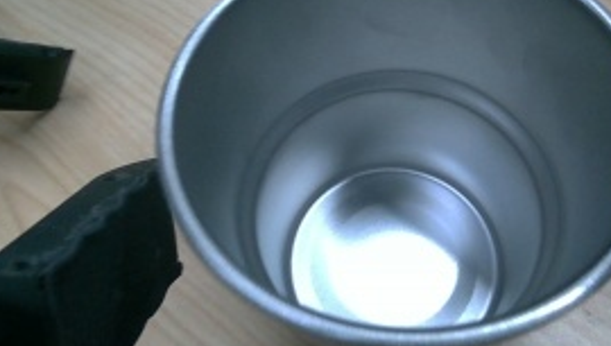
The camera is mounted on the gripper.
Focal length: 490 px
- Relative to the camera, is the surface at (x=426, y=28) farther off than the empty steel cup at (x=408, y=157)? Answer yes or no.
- No.
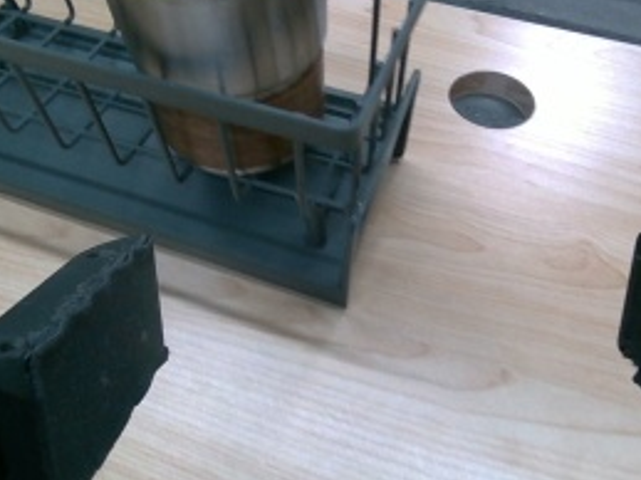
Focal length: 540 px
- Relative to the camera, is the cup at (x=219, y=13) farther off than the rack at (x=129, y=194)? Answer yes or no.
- No.
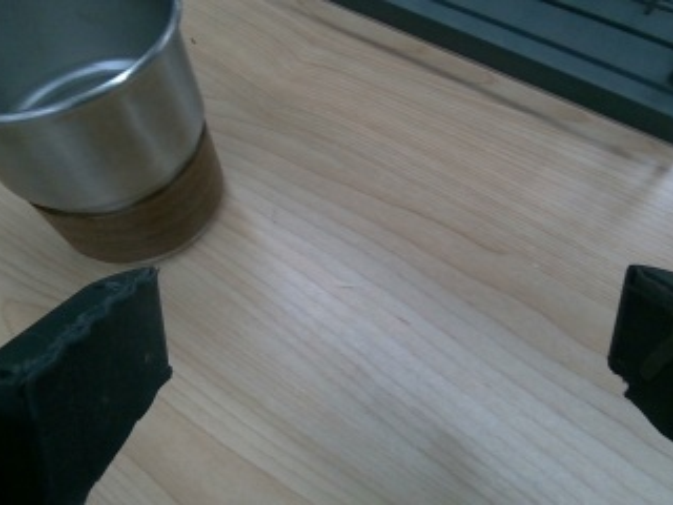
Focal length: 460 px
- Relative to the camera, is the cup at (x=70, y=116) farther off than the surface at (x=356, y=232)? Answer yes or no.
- No.
